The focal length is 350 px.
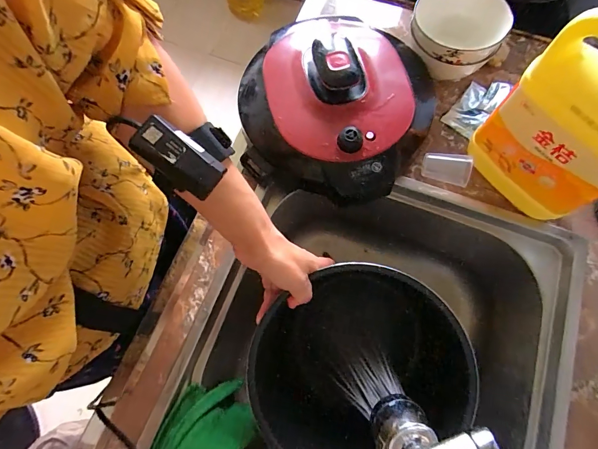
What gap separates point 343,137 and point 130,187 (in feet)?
0.784

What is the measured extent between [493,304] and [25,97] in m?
0.580

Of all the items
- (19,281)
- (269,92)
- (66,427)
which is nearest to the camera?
(19,281)

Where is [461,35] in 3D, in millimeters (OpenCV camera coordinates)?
(232, -270, 479)

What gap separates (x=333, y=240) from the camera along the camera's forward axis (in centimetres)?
60.2

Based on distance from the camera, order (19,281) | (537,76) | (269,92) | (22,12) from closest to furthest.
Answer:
(22,12), (19,281), (537,76), (269,92)

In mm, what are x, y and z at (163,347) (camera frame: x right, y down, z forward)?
(-162, 147, 426)

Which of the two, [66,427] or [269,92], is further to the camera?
[66,427]

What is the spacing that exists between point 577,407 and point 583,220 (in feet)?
0.749

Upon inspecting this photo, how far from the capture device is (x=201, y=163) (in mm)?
263

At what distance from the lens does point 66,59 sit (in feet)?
0.775

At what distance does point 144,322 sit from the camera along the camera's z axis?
1.486 ft

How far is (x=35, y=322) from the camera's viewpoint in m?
0.276

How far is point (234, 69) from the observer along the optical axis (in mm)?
1479

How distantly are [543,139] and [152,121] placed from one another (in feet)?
1.231

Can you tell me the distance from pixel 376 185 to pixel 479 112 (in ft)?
0.730

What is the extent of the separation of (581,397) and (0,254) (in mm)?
562

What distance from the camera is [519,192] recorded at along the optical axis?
16.98 inches

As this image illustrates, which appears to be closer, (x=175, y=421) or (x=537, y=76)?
(x=537, y=76)

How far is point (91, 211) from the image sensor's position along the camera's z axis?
1.094 ft

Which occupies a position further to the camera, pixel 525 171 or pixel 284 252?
pixel 525 171

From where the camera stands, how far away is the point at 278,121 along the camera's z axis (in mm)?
431

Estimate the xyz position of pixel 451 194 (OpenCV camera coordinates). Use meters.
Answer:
(0.207, -0.042, 0.461)
